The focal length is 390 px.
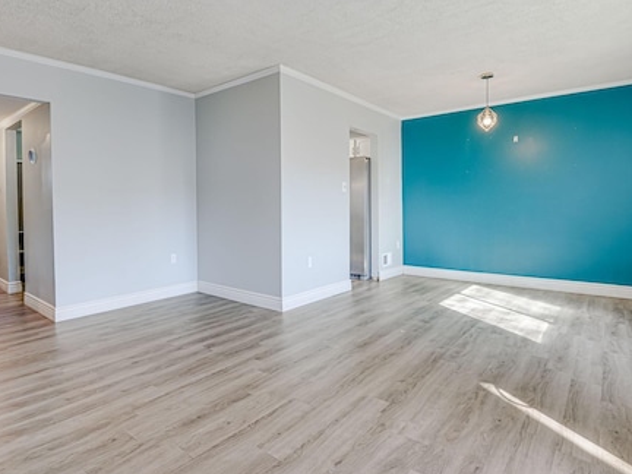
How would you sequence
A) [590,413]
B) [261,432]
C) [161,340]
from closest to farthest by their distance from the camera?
1. [261,432]
2. [590,413]
3. [161,340]

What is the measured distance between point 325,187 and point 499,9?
2.45 m

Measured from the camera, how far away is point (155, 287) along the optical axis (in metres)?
4.54

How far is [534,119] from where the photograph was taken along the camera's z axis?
18.0 feet

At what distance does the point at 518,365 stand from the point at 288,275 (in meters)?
2.19

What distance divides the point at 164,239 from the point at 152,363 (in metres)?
2.14

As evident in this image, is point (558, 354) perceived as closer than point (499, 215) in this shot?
Yes

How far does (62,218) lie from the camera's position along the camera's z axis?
11.9 feet

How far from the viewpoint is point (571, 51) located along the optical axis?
3.92 meters

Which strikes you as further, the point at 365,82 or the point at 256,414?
the point at 365,82

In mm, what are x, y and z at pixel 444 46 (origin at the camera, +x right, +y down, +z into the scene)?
(1141, -1747, 3622)

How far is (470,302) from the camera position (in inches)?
192

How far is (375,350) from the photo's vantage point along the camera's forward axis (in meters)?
3.24

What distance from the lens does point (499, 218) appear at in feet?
19.2

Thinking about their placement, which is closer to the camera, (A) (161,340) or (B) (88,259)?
(A) (161,340)

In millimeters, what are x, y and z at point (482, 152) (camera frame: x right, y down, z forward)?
(2352, -1234, 5894)

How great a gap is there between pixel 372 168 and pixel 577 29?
299 cm

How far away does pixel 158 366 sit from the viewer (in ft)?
9.03

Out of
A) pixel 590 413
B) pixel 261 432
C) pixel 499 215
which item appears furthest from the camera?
pixel 499 215

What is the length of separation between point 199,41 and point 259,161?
1.38 metres

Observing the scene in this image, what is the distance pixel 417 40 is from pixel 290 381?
2994mm

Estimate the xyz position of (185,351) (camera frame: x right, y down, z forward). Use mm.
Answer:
(-1053, 906, 3041)

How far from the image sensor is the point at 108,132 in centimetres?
397
